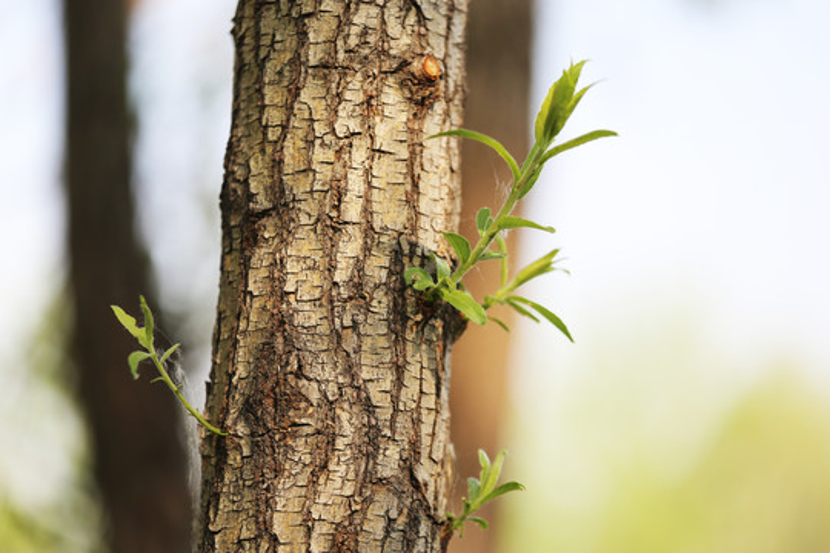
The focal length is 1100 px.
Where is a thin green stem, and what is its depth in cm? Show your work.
Location: (501, 214)
Edges: (454, 284), (541, 149)
Apparent span = sqrt((541 - 454)**2 + (284 - 149)**2) = 161 px
Real span ~ 7.5 cm
Depth = focal length * real span / apparent span = 1100 * 7.5 / 161 = 51.2 cm
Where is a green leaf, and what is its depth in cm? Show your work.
Location: (486, 143)
Edges: (438, 132), (517, 163)
Apparent span = sqrt((517 - 438)**2 + (163 - 132)**2) = 85 px
Real span ~ 3.9 cm
Depth = focal length * real span / apparent span = 1100 * 3.9 / 85 = 50.5 cm
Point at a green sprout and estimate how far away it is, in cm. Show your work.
Location: (506, 218)
Edges: (466, 317), (580, 62)
Apparent span = sqrt((580 - 466)**2 + (317 - 62)**2) = 279 px
Real span ~ 13.0 cm
Depth = focal length * real span / apparent span = 1100 * 13.0 / 279 = 51.3 cm
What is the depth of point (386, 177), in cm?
53.5
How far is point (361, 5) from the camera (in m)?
0.547
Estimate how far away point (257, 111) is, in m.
0.556
